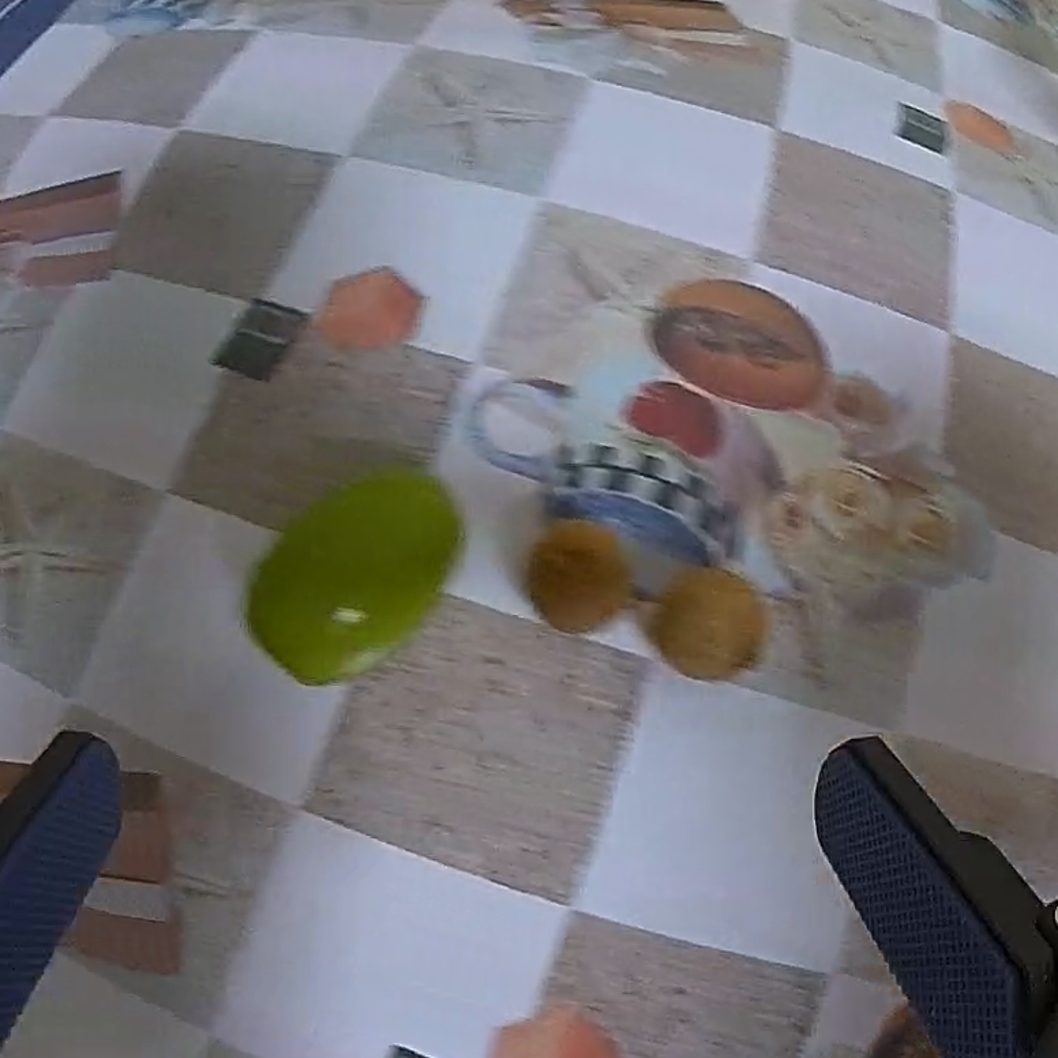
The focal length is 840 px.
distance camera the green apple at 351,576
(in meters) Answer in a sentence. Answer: The green apple at 351,576 appears at a camera distance of 0.171 meters.
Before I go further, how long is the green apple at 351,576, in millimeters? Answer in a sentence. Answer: The estimated length of the green apple at 351,576 is 53 millimeters.
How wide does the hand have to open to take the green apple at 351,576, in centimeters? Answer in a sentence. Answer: The real width of the green apple at 351,576 is roughly 3.6 centimeters.
